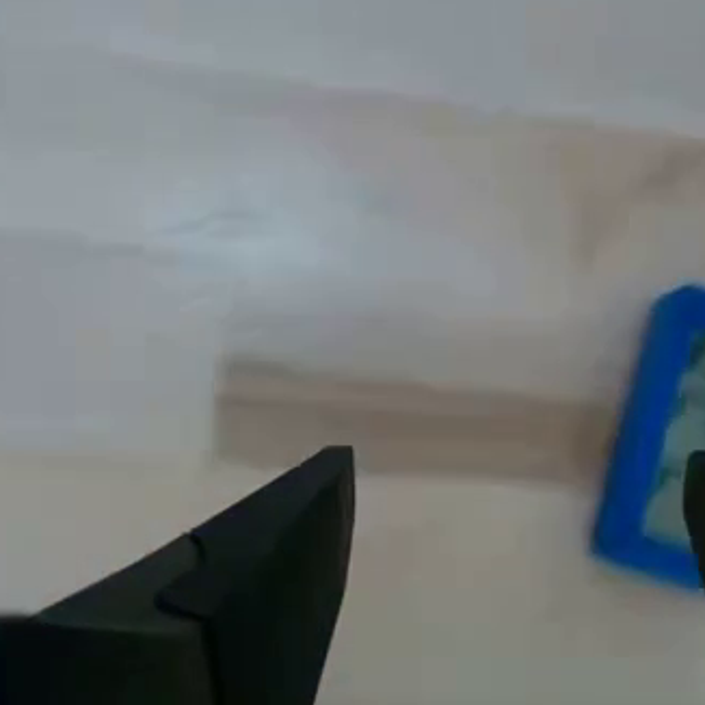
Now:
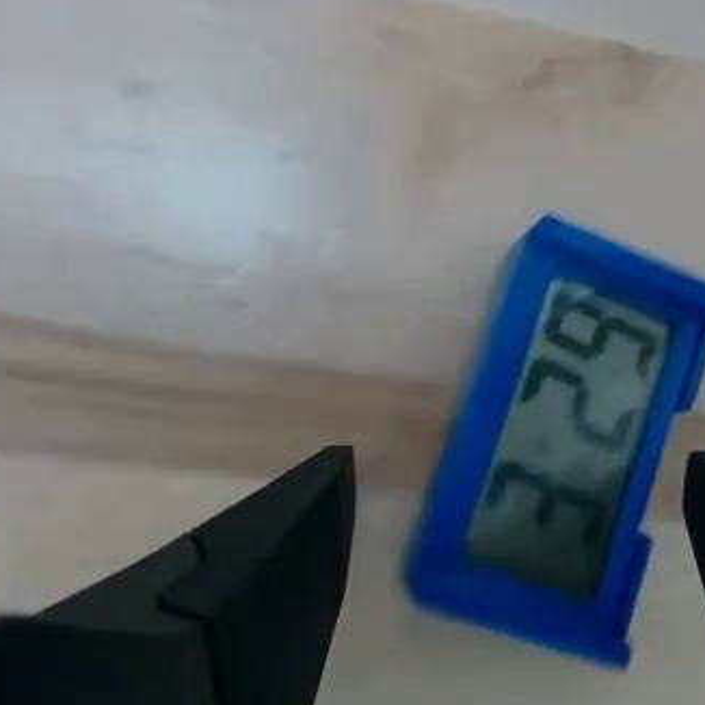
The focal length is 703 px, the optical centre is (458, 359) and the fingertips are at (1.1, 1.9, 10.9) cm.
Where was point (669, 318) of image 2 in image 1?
out of view
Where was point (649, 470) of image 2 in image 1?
out of view
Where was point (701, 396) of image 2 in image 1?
out of view
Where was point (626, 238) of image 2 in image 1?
out of view
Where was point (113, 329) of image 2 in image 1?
[382, 375]
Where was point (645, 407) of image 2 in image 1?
out of view
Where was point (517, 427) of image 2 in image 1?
[673, 438]
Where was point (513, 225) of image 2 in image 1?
[655, 283]
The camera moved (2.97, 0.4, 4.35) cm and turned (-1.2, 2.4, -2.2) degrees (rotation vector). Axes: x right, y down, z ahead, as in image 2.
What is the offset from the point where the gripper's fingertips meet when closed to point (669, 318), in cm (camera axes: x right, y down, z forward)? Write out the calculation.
Match in image 1: out of view, so can't triangulate
Depth by eye ~ 11.8 cm
Right of the camera = (x - centre x) * depth / focal length = (669 - 458) * 11.8 / 703 = 3.5 cm
Down from the camera = (y - centre y) * depth / focal length = (318 - 359) * 11.8 / 703 = -0.7 cm
From the fingertips = (right, down, depth) - fingertips = (3.5, -0.7, 11.8) - (1.1, 1.9, 10.9) = (2.4, -2.6, 0.9) cm
Between the fingers? no
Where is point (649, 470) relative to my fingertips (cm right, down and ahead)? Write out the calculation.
Match in image 1: out of view, so can't triangulate
Depth by eye ~ 11.5 cm
Right of the camera = (x - centre x) * depth / focal length = (649 - 458) * 11.5 / 703 = 3.1 cm
Down from the camera = (y - centre y) * depth / focal length = (470 - 359) * 11.5 / 703 = 1.8 cm
From the fingertips = (right, down, depth) - fingertips = (3.1, 1.8, 11.5) - (1.1, 1.9, 10.9) = (2.0, -0.1, 0.6) cm
Between the fingers? maybe
